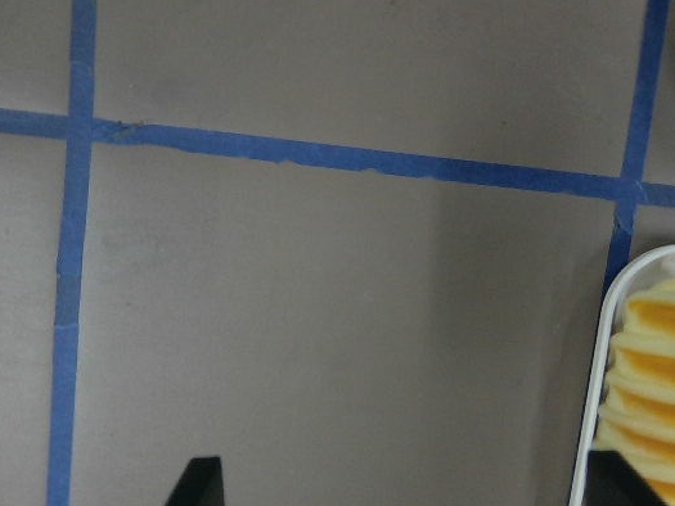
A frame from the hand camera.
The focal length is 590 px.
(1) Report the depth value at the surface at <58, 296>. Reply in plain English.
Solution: Roughly 10.3 inches.
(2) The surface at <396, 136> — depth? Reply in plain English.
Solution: It's about 10.0 inches away.
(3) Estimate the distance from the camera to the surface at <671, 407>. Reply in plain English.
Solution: 9.2 inches, roughly.
